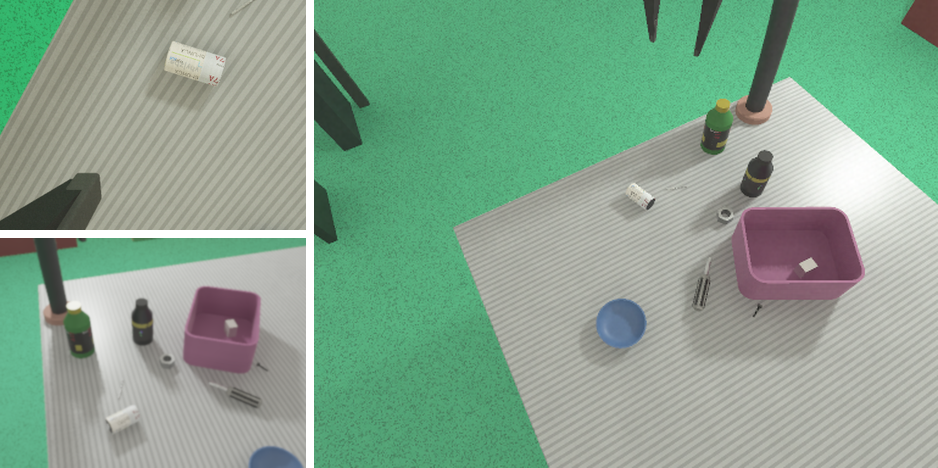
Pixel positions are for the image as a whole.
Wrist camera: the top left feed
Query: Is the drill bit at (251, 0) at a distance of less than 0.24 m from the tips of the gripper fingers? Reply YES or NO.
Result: NO
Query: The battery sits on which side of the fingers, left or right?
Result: left
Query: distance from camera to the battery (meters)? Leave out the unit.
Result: 0.446
